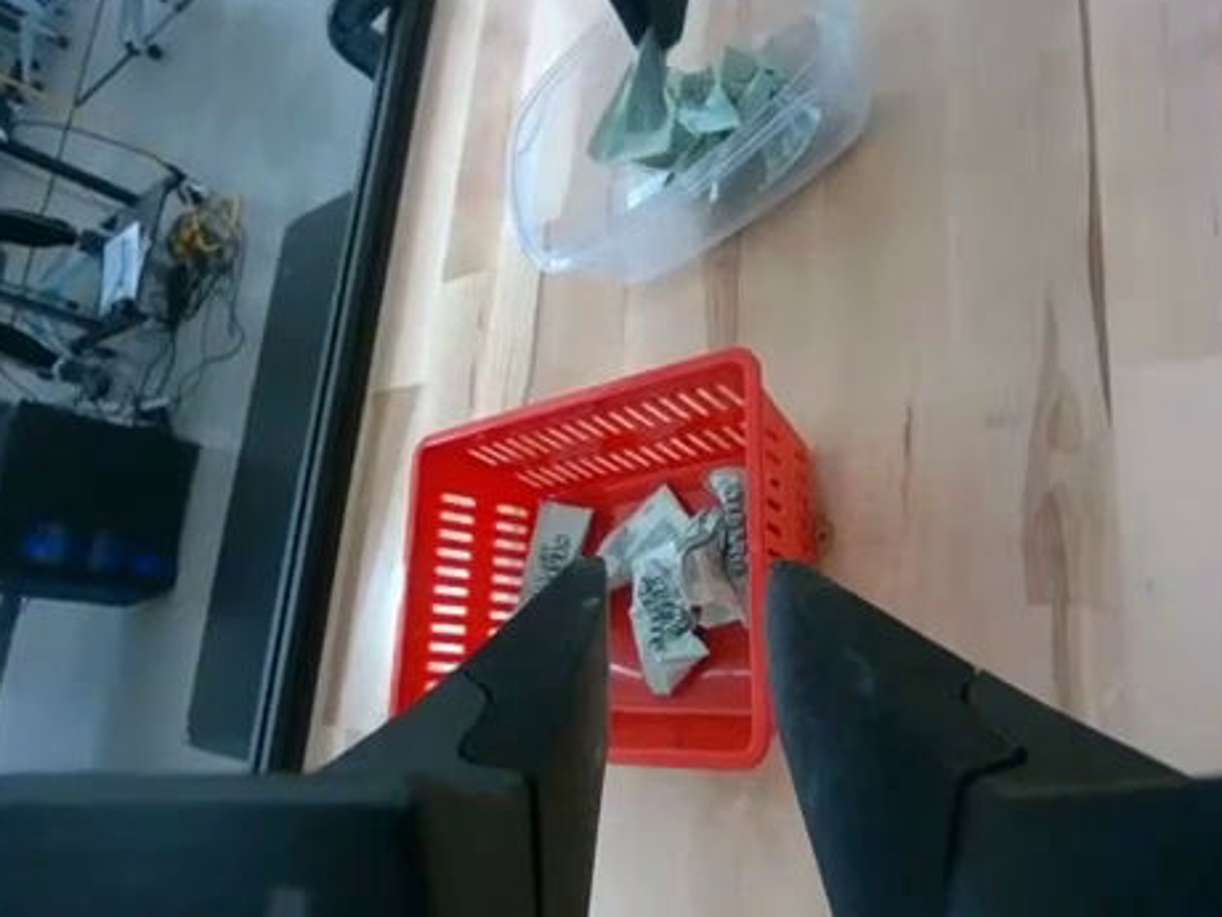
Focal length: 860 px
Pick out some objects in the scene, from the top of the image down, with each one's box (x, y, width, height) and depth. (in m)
1. red plastic basket: [393, 348, 420, 420]; 0.338 m
2. white packet: [707, 468, 42, 122]; 0.282 m
3. white packet: [598, 486, 93, 104]; 0.304 m
4. white packet: [521, 502, 71, 101]; 0.334 m
5. white packet: [680, 508, 66, 119]; 0.271 m
6. white packet: [630, 542, 79, 154]; 0.283 m

